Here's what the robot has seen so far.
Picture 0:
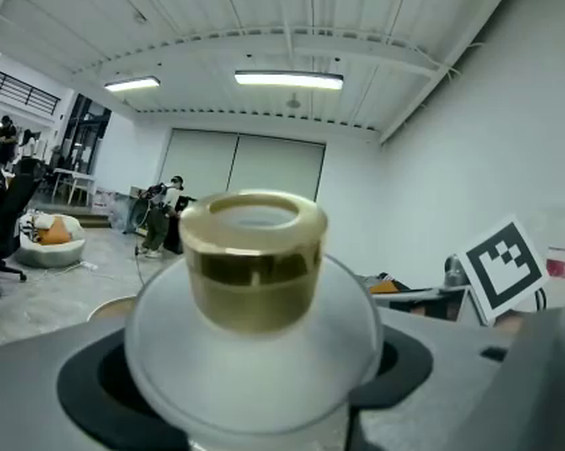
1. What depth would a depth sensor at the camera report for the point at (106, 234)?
2.83 m
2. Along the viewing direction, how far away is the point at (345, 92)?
2.38 m
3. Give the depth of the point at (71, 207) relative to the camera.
2.70 m
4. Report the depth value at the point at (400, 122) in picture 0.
2.42 m
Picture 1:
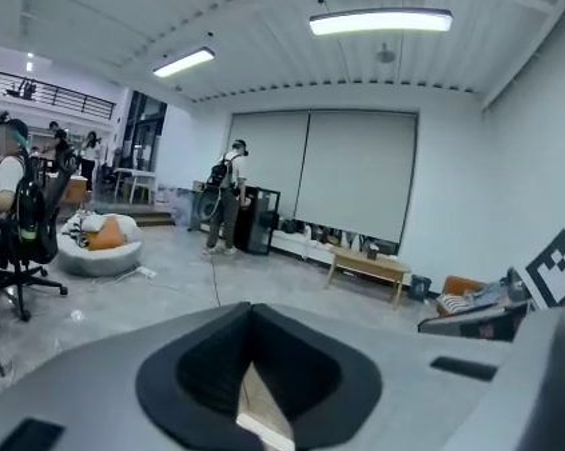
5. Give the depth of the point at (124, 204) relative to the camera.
3.20 m
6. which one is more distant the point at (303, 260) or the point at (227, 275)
the point at (303, 260)
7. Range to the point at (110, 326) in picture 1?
0.93 m
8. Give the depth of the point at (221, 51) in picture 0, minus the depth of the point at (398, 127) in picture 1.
-1.13 m
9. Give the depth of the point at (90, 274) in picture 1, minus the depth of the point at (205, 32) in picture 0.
-0.21 m
